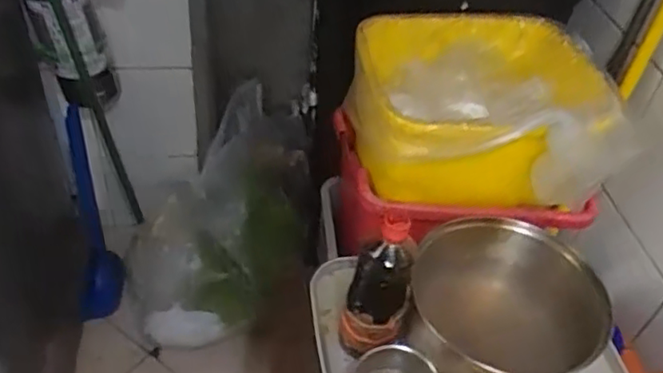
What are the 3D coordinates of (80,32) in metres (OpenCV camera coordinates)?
(-0.559, -0.343, 1.377)

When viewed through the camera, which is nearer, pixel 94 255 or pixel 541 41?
pixel 541 41

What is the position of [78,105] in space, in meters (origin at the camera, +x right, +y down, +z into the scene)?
(-0.626, -0.200, 1.527)

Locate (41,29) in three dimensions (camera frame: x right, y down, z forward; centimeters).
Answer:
(-64.1, -34.6, 136.7)

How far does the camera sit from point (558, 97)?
1.196 m

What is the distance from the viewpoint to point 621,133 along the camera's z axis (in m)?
0.965

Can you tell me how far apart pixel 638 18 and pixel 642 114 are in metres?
0.199

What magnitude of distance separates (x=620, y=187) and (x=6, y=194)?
1.550 meters

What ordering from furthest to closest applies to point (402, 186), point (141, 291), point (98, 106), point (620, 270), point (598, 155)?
point (141, 291)
point (98, 106)
point (620, 270)
point (402, 186)
point (598, 155)

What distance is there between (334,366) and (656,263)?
2.489 feet

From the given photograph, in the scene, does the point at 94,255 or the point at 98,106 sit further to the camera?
the point at 94,255

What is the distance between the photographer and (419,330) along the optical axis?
0.894m

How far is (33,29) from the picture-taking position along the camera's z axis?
137.8cm

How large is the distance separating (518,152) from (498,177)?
6.3 cm

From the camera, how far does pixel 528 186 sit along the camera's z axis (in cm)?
110.8

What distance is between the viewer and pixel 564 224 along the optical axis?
3.677 feet

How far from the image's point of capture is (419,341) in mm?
893

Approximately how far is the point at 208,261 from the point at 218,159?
0.972ft

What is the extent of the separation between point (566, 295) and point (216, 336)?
38.75 inches

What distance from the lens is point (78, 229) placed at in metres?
1.715

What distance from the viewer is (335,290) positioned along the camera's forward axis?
104.7cm

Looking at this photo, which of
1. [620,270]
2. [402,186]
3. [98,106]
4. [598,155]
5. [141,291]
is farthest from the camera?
[141,291]

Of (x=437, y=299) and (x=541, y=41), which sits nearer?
(x=437, y=299)
